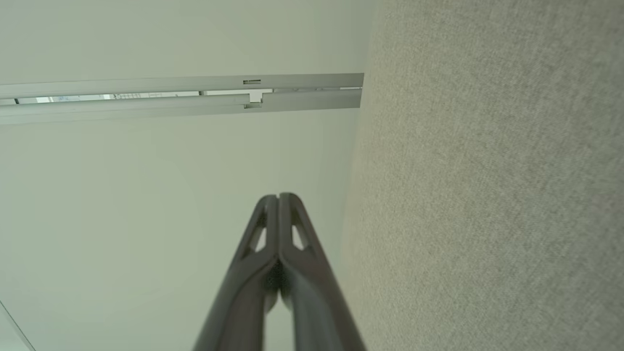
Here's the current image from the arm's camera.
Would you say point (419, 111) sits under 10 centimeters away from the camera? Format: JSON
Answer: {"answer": false}
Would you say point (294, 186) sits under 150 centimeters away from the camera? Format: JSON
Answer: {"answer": true}
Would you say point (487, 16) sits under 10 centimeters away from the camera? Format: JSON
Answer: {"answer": false}
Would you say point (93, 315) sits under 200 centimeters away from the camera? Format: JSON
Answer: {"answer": true}
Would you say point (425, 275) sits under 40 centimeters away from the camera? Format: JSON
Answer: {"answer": true}
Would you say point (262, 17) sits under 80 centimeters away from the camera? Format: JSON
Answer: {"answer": true}
